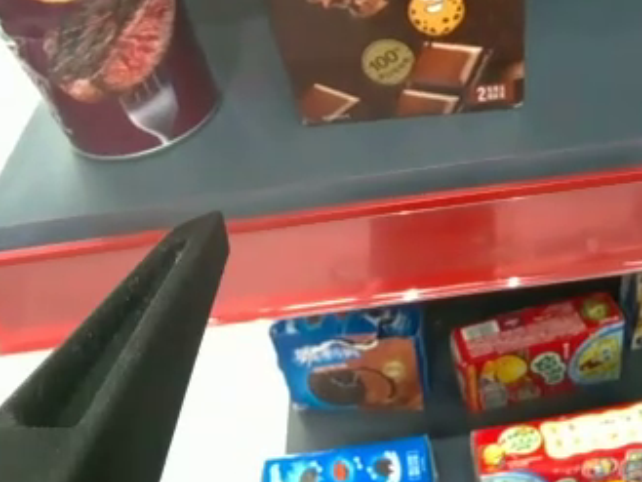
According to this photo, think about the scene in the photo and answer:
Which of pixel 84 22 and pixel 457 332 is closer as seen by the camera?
pixel 84 22

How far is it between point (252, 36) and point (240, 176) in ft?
0.319

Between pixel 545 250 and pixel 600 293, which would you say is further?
pixel 600 293

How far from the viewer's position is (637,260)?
224 mm

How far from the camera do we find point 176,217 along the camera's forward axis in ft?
0.798

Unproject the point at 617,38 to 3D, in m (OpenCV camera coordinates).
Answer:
(0.124, -0.086, 0.257)

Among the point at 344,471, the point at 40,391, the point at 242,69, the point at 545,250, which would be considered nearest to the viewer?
the point at 40,391

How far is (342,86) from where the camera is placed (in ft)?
0.783

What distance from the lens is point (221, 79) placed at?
290 millimetres

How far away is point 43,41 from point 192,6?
12.0cm

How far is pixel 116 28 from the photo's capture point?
0.772ft

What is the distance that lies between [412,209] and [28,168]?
154 mm

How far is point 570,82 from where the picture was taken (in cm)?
24.3

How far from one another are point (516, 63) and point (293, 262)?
10.7cm

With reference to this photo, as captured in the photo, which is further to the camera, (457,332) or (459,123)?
(457,332)

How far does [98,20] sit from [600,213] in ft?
0.604

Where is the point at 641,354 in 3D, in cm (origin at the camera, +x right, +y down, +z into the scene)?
(28.8, 10.2, 53.5)

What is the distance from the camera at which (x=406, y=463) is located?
46.0 cm

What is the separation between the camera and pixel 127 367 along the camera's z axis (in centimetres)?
9.1

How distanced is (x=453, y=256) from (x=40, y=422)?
0.166 metres

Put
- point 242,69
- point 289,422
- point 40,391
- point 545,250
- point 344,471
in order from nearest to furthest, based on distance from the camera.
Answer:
point 40,391, point 545,250, point 242,69, point 344,471, point 289,422

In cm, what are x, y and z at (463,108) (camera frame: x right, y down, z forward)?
(5.4, -5.0, 23.9)

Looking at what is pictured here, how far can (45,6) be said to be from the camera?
22.7 cm
